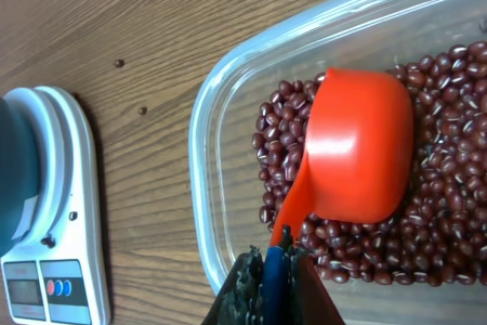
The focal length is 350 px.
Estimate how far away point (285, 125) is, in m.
0.163
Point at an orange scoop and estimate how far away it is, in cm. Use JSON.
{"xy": [349, 185], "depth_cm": 13.0}
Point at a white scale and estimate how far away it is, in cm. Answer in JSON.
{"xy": [53, 269], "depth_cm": 30.3}
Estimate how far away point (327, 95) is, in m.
0.136
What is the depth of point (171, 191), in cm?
26.1
